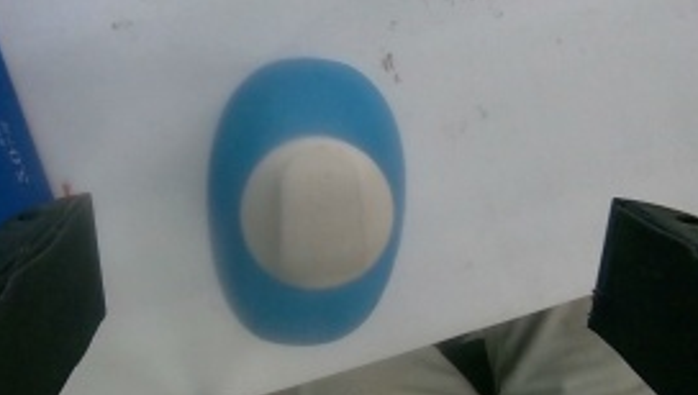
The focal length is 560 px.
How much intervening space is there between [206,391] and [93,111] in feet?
0.559

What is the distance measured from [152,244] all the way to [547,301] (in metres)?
0.230

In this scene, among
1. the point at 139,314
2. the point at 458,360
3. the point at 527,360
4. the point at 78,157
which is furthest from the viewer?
the point at 458,360

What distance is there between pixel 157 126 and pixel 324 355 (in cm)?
16.0

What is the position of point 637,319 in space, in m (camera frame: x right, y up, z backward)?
(0.044, -0.019, -0.091)

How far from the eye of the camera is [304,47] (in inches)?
11.51

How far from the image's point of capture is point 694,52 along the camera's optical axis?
12.85 inches

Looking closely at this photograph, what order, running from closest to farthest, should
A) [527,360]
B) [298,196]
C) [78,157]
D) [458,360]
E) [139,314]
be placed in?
[298,196], [78,157], [139,314], [527,360], [458,360]

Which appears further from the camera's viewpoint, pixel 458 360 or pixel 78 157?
pixel 458 360

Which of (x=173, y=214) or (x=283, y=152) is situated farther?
(x=173, y=214)

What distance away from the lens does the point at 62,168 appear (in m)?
0.283

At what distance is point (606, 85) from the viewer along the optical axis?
322 millimetres

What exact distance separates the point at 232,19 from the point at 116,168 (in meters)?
0.100

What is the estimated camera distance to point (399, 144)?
30.9 cm

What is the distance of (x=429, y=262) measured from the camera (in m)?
0.326

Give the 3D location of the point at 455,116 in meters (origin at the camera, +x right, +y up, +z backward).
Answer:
(0.057, 0.045, -0.312)

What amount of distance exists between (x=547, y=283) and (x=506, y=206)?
0.054m

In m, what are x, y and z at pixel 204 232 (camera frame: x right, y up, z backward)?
(-0.080, -0.019, -0.302)

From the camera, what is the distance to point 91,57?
10.85 inches

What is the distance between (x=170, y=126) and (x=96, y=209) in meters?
0.061

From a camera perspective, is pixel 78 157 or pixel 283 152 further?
pixel 78 157

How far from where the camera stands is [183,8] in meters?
0.279

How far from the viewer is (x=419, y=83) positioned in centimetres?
30.6
